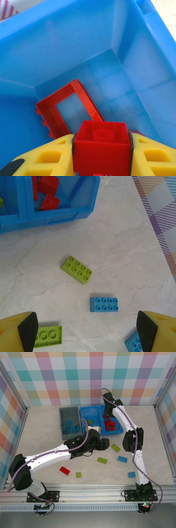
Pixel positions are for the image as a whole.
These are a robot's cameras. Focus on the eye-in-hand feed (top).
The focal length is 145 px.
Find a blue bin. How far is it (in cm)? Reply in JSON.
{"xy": [160, 73], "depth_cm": 11.2}
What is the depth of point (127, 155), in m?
0.07
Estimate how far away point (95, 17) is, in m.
0.12
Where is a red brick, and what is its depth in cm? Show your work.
Position in the image: (101, 156)
Endpoints: (72, 148), (131, 148)
Span in the image = 131 - 72 = 59 px
Actual span ≈ 3.0 cm
Distance = focal length × actual span / span in the image = 145 × 3.0 / 59 = 7.4 cm
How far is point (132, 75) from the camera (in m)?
0.18
